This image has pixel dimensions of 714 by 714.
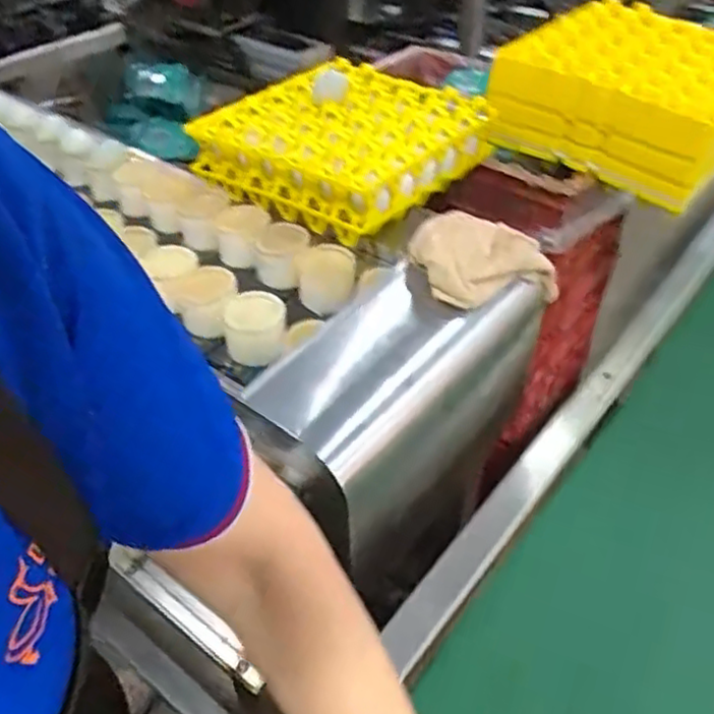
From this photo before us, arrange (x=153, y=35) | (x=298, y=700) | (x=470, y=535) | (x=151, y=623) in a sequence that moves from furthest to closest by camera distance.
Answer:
(x=153, y=35)
(x=151, y=623)
(x=470, y=535)
(x=298, y=700)

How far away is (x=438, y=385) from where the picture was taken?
64.8cm

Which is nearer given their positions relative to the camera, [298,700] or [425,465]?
[298,700]

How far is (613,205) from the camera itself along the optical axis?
0.95 metres

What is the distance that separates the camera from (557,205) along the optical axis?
3.009 feet

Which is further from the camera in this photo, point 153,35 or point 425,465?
point 153,35

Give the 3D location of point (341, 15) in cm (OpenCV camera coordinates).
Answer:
(-4.8, -104.1, 212.8)

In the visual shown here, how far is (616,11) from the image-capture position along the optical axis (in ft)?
3.35

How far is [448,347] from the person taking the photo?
2.069 feet

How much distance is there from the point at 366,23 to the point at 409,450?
1.78 metres

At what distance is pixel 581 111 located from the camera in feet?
2.84

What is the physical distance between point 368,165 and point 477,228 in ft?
0.55

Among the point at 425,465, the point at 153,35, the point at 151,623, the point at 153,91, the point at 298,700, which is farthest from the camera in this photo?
the point at 153,35

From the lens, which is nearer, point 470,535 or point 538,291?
point 538,291

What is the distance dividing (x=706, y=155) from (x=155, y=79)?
150.8 cm

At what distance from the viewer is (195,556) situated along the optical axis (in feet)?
1.33

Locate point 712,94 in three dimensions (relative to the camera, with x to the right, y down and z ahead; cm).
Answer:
(41.9, -31.0, 82.2)

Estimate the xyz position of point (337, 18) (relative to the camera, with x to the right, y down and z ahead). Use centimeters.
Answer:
(-6.1, -103.8, 214.2)

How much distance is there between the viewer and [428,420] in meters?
0.66

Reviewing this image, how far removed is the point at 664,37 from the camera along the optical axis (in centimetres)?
92.5

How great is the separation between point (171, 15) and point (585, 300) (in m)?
1.52

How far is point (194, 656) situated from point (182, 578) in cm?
89.8

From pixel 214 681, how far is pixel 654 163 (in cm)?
104.8
